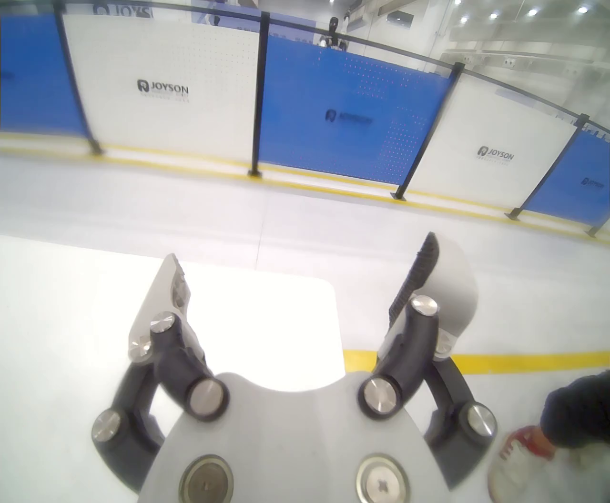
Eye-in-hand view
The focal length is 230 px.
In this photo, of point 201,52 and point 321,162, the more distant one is point 321,162.
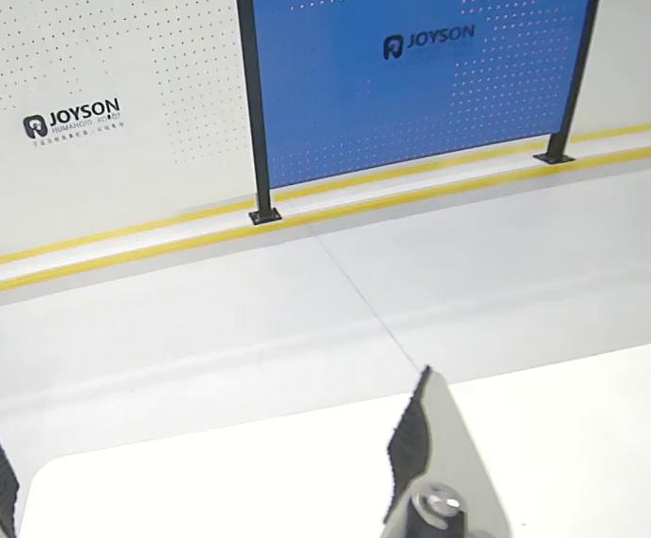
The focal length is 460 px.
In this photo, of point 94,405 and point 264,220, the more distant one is point 264,220.
